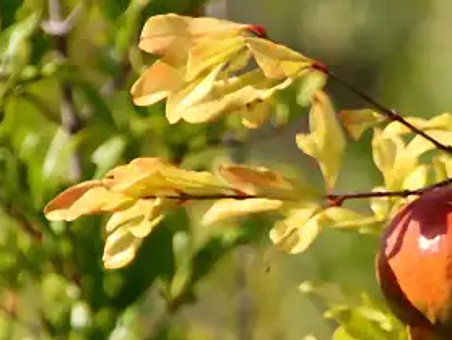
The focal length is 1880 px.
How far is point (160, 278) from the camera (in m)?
1.180
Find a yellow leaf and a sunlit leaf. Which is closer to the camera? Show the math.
Yellow leaf: at (184, 33), depth ≈ 81.3 cm
Sunlit leaf: at (324, 139), depth ≈ 89.7 cm
Depths: 81.3 < 89.7
Closer: yellow leaf
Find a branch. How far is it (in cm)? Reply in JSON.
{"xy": [361, 196], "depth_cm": 84.5}
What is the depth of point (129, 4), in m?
1.153
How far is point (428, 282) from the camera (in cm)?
84.2
